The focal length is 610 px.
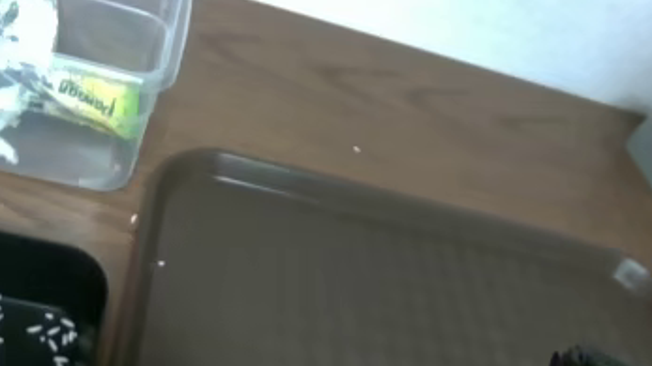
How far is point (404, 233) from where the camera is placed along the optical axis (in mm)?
454

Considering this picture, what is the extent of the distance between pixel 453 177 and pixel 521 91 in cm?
22.7

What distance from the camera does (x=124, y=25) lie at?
1.337 ft

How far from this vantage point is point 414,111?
585 mm

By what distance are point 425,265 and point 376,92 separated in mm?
205

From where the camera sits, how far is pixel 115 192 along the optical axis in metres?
0.38

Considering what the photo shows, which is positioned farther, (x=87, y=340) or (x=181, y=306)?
(x=181, y=306)

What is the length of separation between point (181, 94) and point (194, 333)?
0.21 metres

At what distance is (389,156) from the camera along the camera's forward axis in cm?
51.7

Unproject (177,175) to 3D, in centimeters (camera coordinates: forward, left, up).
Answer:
(40.2, 10.0, 0.5)

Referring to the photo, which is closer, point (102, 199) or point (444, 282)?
point (102, 199)

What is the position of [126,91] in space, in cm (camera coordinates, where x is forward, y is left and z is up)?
(32.1, 10.8, 5.0)

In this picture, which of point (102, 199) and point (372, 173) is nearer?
point (102, 199)

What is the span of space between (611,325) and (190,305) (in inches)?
12.36

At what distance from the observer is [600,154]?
66.5 centimetres

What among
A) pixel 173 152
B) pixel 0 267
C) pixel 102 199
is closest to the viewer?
pixel 0 267

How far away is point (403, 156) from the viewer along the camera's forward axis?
1.720ft

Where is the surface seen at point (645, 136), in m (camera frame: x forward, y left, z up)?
(0.678, -0.335, 0.050)

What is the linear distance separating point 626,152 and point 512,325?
354 millimetres

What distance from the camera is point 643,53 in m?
0.72

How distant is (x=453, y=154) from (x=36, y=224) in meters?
0.36

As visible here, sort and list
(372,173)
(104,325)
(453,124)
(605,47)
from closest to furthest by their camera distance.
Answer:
(104,325)
(372,173)
(453,124)
(605,47)

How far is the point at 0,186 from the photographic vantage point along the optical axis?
344mm
